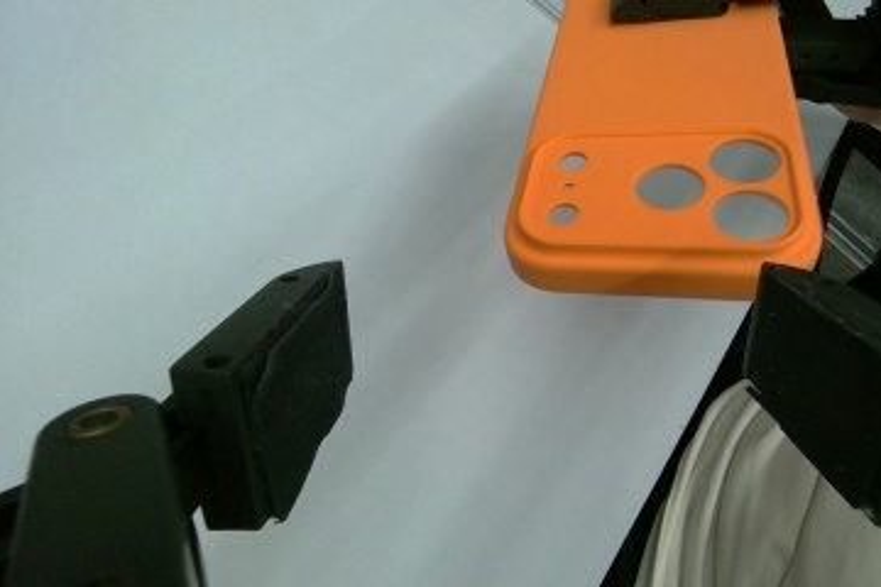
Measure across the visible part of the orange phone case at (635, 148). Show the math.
Physical size ≈ 7.2 cm
Opposite edges: (528, 147), (807, 151)
Size in the image = √((807 − 528)² + (151 − 147)²) = 279 px
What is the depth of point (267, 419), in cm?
7.3
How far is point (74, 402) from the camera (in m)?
0.191
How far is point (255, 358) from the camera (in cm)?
7.2
